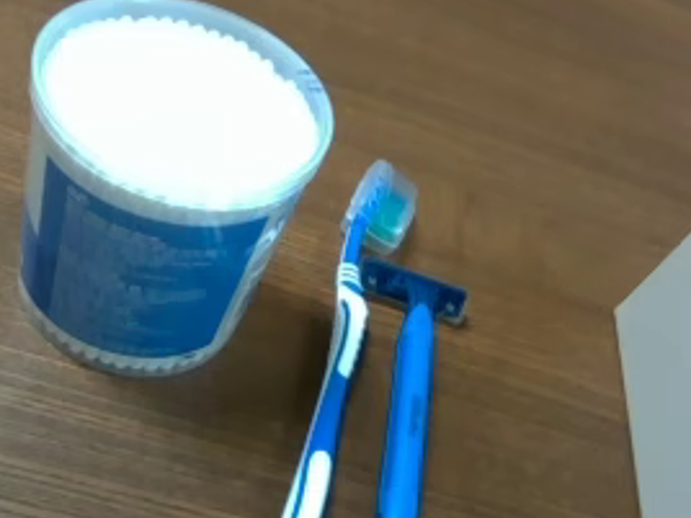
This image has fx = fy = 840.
Q1. So how far away from us is the spot at pixel 241,452 in this picture in centimetres? Answer in JSON.
A1. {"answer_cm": 24.8}

Q2. So how far away from us is the spot at pixel 42,145 in this picture in centimetres? Answer in JSON.
A2. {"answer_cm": 20.4}

Q3. So how far away from us is the spot at pixel 300,426 in this picture in centimetres? Answer in JSON.
A3. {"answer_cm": 26.3}

